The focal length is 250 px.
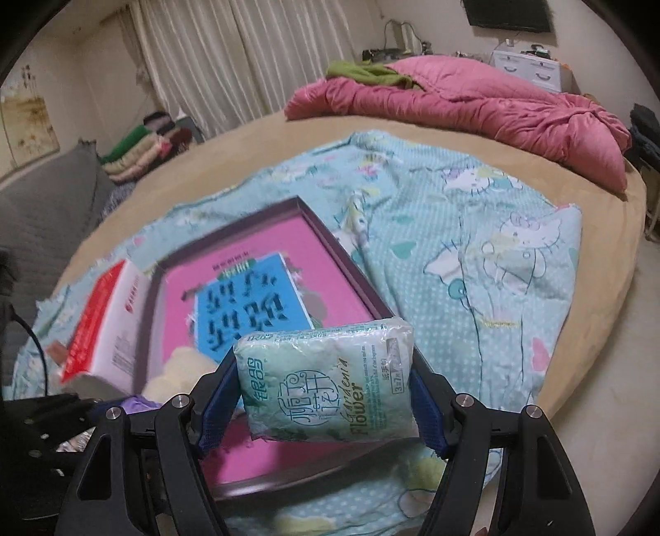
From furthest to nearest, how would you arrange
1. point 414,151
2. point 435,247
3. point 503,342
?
1. point 414,151
2. point 435,247
3. point 503,342

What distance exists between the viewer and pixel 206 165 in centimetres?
81.1

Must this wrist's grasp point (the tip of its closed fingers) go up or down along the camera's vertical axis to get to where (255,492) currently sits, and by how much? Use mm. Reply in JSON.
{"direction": "down", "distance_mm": 83}

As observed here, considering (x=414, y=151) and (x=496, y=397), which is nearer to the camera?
(x=496, y=397)

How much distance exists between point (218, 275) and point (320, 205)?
0.17 meters

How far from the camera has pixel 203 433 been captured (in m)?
0.06

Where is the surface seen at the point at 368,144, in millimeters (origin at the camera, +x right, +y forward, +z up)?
(91, 473, 288)

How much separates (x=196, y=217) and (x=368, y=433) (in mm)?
520

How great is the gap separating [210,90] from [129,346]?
2.86 meters

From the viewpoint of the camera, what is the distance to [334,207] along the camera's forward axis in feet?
1.12

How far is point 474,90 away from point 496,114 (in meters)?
0.15

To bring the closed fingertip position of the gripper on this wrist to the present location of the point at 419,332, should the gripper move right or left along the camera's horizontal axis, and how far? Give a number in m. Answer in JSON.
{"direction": "right", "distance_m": 0.072}

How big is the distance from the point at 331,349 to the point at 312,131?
0.83 meters

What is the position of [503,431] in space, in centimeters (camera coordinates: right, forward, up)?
(5.8, 5.7, -4.9)

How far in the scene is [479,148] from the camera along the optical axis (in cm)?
39.5

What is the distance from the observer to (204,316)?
0.25 metres

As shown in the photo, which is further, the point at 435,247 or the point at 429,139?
the point at 429,139

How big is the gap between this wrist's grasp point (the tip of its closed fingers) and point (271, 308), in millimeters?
124

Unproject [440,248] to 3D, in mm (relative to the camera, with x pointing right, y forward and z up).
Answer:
(115, 235, 33)

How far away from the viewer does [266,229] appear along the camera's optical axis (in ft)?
1.12

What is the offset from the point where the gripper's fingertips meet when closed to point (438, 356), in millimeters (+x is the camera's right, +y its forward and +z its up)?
(82, 39, -18)

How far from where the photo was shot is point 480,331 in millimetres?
168

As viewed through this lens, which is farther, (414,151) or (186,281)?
(414,151)

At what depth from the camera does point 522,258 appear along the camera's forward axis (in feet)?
0.61

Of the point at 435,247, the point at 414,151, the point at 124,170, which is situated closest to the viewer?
the point at 435,247

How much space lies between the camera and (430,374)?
86mm

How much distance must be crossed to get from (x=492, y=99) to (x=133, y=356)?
816 millimetres
